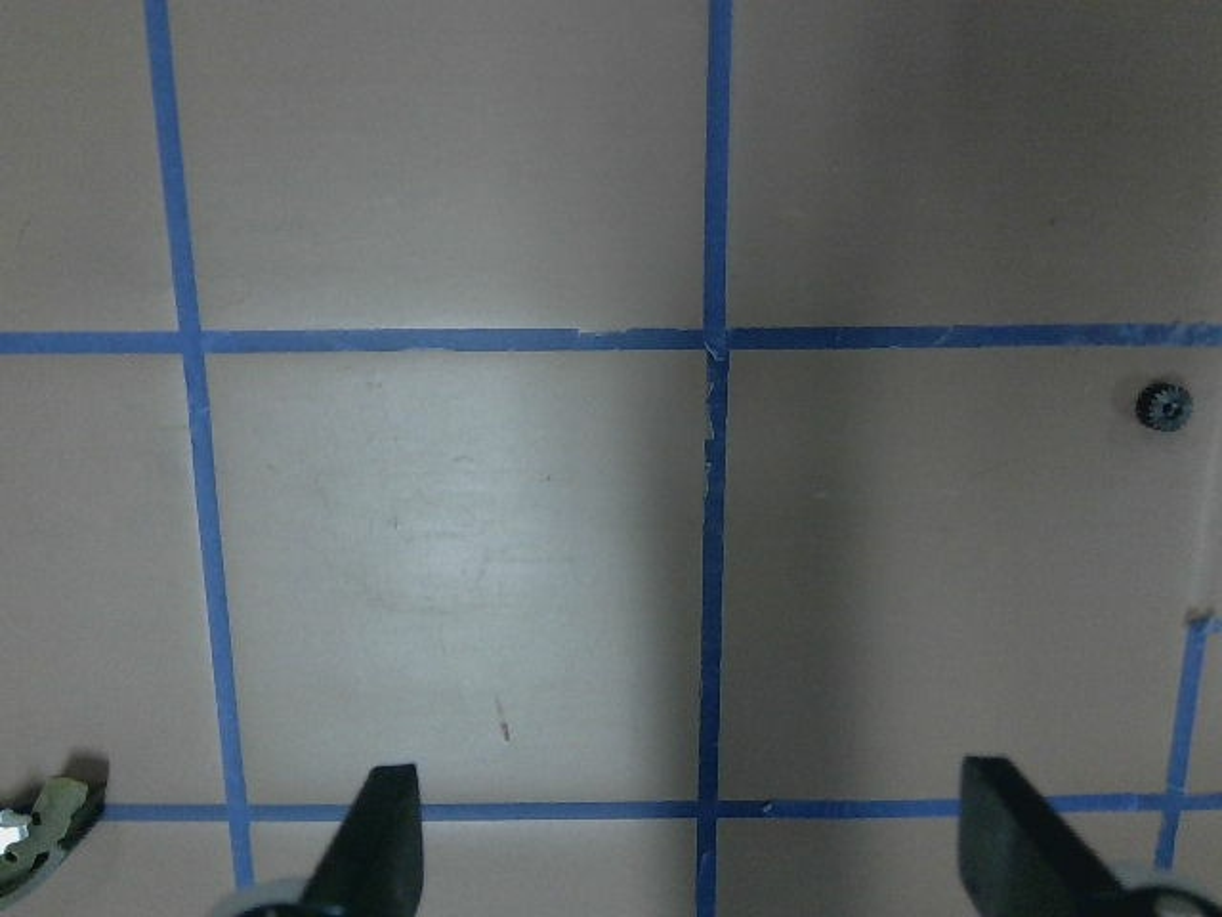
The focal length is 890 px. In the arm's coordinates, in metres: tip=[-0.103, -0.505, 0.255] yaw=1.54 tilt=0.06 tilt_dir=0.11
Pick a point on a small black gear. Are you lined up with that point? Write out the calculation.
Small black gear: pixel (1165, 402)
Where the gripper would land: (640, 485)
Offset right in the picture ≈ 0.240 m
Offset up in the picture ≈ 0.034 m
Picture right, in the arm's axes = (cos(yaw), sin(yaw)) = (cos(1.54), sin(1.54)) = (0.031, 1.000)
Picture up, in the arm's axes = (-sin(yaw), cos(yaw)) = (-1.000, 0.031)
Move = offset right × picture right + offset up × picture up = 0.240 × (0.031, 1.000) + 0.034 × (-1.000, 0.031) = (-0.027, 0.241) m
New position = tip + move = (-0.103, -0.505) + (-0.027, 0.241) = (-0.130, -0.264) m
Length of the move = √((-0.027)² + 0.241²) = 0.243 m
Lined up (within 0.02 m)? 0.243 ≥ 0.02, so no
